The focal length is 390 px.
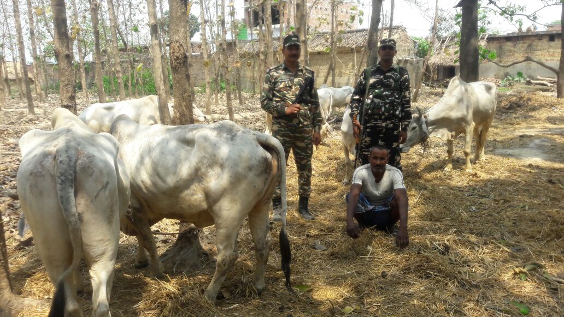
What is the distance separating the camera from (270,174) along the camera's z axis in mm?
3338

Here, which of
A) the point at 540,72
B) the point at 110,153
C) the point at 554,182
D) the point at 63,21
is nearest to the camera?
the point at 110,153

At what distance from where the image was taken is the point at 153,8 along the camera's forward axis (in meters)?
9.52

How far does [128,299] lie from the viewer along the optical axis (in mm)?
3441

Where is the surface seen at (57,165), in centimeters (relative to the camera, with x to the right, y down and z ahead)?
(-139, 4, 244)

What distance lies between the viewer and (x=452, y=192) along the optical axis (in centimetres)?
634

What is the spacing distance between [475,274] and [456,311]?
71 cm

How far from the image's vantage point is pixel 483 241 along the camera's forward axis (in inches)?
177

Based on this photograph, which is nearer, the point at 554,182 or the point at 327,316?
the point at 327,316

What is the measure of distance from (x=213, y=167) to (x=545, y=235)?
3892 mm

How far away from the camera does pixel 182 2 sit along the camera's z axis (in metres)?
4.41

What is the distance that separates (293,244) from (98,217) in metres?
2.50

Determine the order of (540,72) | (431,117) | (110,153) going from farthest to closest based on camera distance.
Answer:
1. (540,72)
2. (431,117)
3. (110,153)

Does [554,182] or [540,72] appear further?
[540,72]

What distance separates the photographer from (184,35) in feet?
14.9

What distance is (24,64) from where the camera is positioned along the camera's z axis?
51.9 ft

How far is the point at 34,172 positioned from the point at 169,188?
3.65 feet

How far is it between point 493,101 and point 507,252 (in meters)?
5.10

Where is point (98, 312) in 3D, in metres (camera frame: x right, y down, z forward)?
(-1.19, 0.99, 2.54)

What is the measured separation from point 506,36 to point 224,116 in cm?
1997

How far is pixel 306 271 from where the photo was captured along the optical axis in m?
3.97

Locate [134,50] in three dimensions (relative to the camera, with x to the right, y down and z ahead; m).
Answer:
(-9.92, -7.29, 26.59)

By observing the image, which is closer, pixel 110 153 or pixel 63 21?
pixel 110 153
